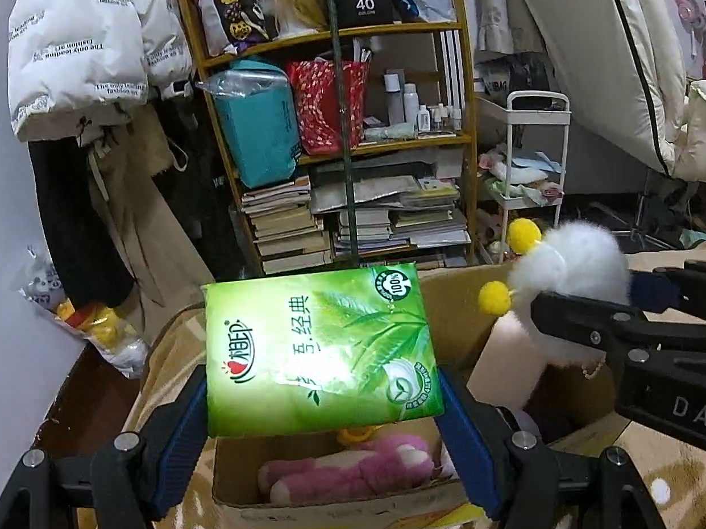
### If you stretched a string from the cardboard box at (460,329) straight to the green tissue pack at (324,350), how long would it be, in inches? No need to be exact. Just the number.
8

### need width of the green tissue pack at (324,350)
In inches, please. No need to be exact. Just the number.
2

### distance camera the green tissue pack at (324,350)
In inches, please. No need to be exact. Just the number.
4

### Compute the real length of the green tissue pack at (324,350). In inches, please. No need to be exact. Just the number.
3

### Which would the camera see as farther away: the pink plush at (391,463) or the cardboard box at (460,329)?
cardboard box

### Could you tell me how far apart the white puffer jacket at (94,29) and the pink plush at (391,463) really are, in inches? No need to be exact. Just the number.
29

